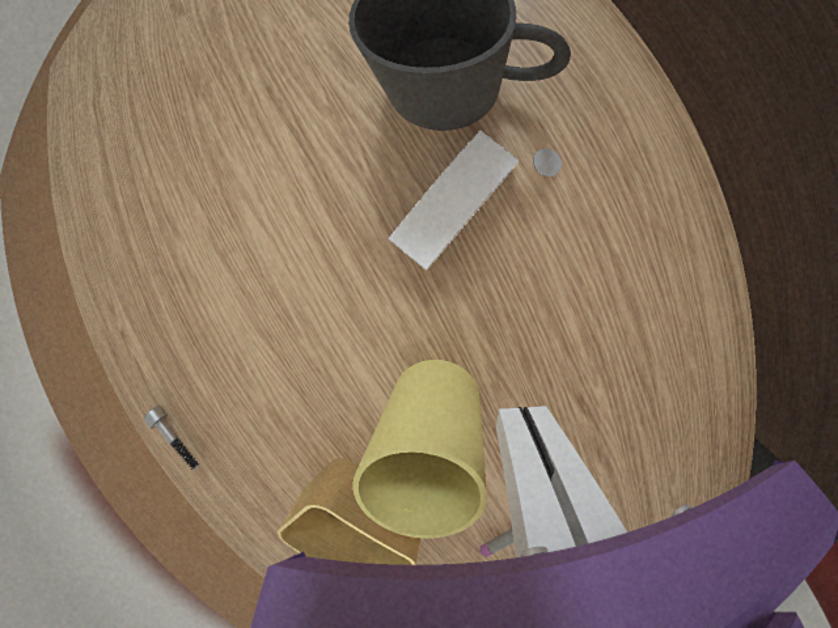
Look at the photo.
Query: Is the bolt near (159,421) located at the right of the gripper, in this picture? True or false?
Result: false
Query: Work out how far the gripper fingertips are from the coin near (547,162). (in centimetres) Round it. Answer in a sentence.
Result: The coin near (547,162) is located 17 cm from the end effector's fingertips.
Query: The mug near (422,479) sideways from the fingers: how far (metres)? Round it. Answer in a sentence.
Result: The lateral shift required before the jaws line up with the mug near (422,479) is 0.03 m to the left.
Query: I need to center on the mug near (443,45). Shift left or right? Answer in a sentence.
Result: In this image, the mug near (443,45) sits on the gripper's left.
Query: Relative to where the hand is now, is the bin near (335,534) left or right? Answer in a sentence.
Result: To bring the tool in line with the bin near (335,534), nudge it left.
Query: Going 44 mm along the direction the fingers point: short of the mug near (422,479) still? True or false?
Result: true
